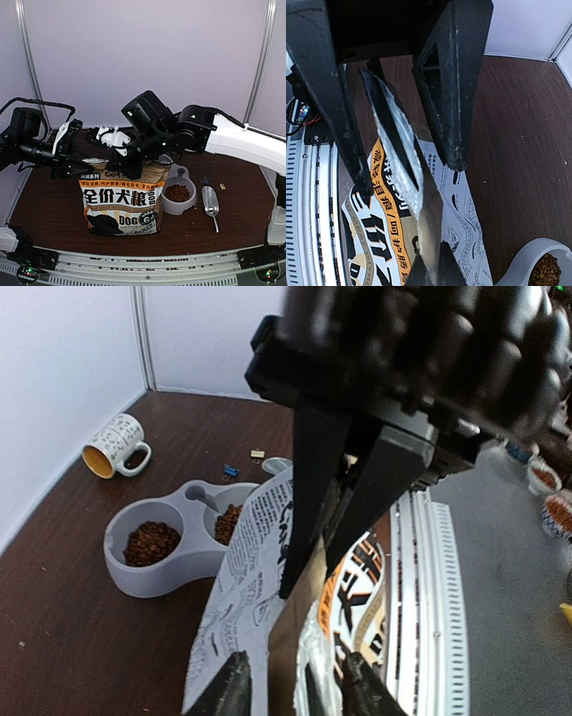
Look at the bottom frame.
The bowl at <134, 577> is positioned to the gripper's left.
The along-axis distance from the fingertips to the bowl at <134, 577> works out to 0.225 metres.
